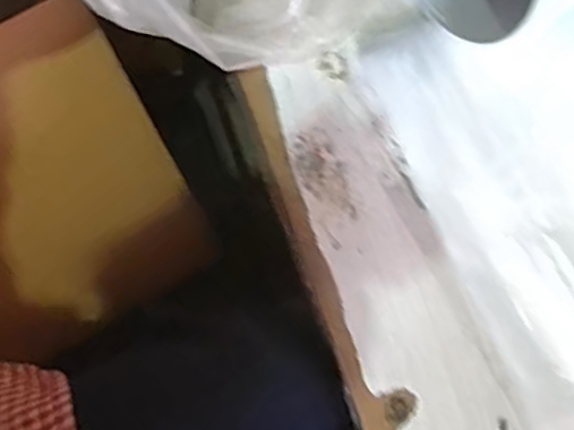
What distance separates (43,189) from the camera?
1.786ft

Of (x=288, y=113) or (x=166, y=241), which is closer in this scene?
(x=288, y=113)

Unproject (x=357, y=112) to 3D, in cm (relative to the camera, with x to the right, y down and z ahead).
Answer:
(4.4, -6.6, 41.2)

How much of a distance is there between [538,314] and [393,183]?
11.1 cm

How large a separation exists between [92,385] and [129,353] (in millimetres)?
30

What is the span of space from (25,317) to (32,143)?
0.157 meters

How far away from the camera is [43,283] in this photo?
56.9 cm

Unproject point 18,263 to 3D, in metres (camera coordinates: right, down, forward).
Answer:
(-0.233, 0.041, 0.555)

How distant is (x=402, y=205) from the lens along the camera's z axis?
40.2 cm

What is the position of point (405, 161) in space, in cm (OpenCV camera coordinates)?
(7.4, -3.5, 40.8)

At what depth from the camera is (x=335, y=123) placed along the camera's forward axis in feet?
1.343

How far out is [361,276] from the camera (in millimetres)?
390

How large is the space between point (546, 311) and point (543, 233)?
0.149 ft

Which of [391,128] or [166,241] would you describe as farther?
[166,241]

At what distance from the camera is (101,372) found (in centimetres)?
42.6

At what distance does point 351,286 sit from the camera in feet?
1.273

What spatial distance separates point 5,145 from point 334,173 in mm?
285

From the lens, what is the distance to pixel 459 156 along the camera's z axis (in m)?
0.409

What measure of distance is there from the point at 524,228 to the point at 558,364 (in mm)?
79

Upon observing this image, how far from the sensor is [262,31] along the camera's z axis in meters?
0.398
